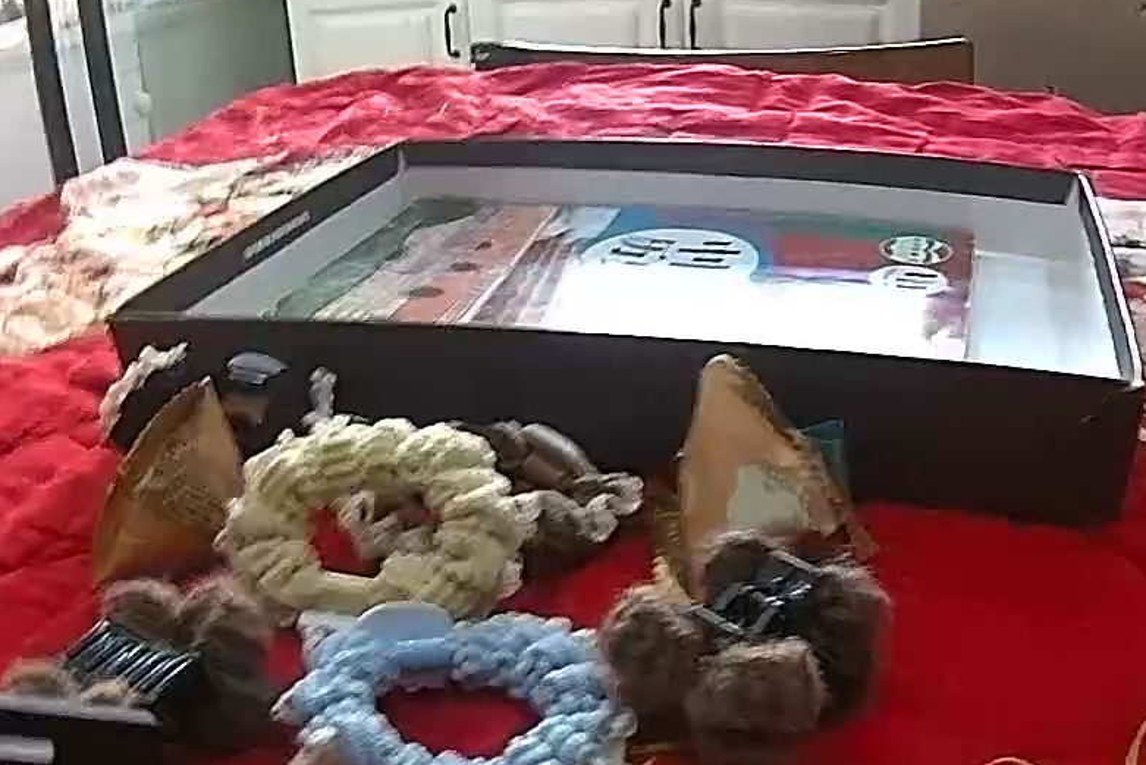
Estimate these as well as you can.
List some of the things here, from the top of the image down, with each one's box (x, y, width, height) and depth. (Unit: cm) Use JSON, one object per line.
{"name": "wooden chair", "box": [470, 38, 504, 47], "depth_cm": 84.4}
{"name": "cream scrunchie", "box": [219, 416, 314, 202], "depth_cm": 23.8}

